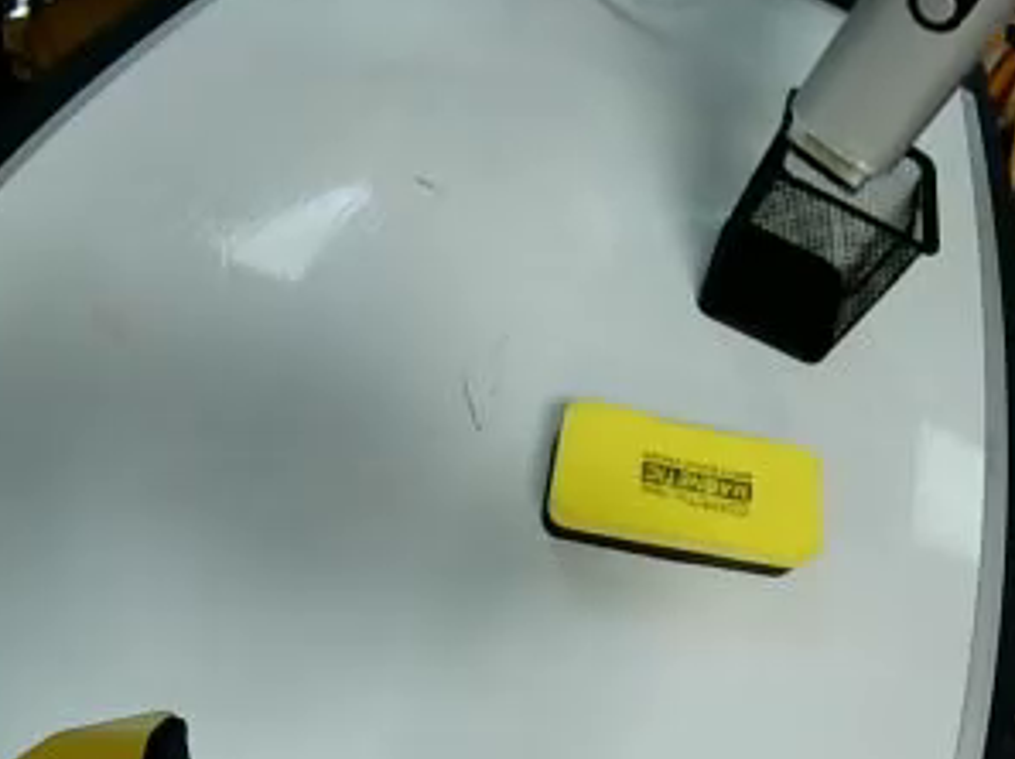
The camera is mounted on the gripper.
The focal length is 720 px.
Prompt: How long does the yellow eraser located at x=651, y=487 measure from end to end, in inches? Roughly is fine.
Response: approx. 4 inches

